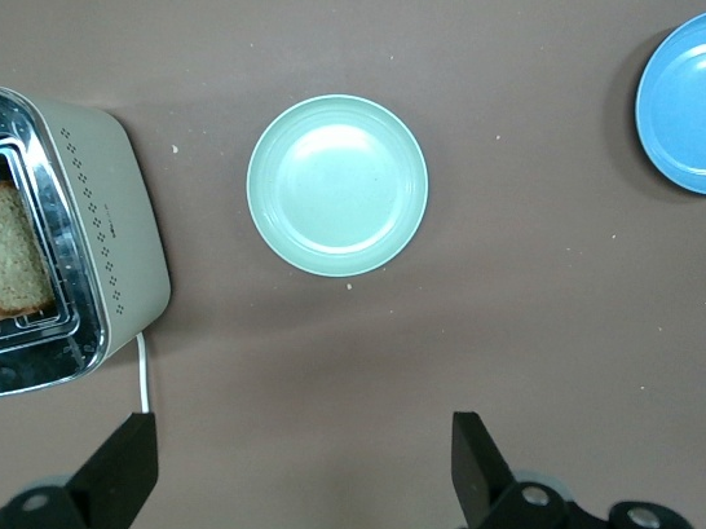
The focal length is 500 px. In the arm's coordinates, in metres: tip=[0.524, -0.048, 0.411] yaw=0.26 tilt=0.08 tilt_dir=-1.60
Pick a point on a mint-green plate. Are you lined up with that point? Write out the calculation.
Mint-green plate: pixel (338, 175)
Where the gripper would land: (336, 229)
Offset right in the image ≈ 0.003 m
Offset up in the image ≈ 0.061 m
Image right, in the arm's axes = (cos(yaw), sin(yaw)) = (cos(0.26), sin(0.26)) = (0.966, 0.257)
Image up, in the arm's axes = (-sin(yaw), cos(yaw)) = (-0.257, 0.966)
Move = offset right × image right + offset up × image up = 0.003 × (0.966, 0.257) + 0.061 × (-0.257, 0.966) = (-0.013, 0.060) m
New position = tip + move = (0.524, -0.048) + (-0.013, 0.060) = (0.511, 0.012) m
Length of the move = √((-0.013)² + 0.060²) = 0.061 m
Lined up (within 0.02 m)? 0.061 ≥ 0.02, so no
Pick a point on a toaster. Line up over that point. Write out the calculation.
Toaster: pixel (67, 155)
Where the gripper would land: (336, 229)
Offset right in the image ≈ -0.217 m
Offset up in the image ≈ 0.089 m
Image right, in the arm's axes = (cos(yaw), sin(yaw)) = (cos(0.26), sin(0.26)) = (0.966, 0.257)
Image up, in the arm's axes = (-sin(yaw), cos(yaw)) = (-0.257, 0.966)
Move = offset right × image right + offset up × image up = -0.217 × (0.966, 0.257) + 0.089 × (-0.257, 0.966) = (-0.232, 0.030) m
New position = tip + move = (0.524, -0.048) + (-0.232, 0.030) = (0.292, -0.018) m
Length of the move = √((-0.232)² + 0.030²) = 0.234 m
Lined up to begin with (within 0.02 m)? 0.234 ≥ 0.02, so no
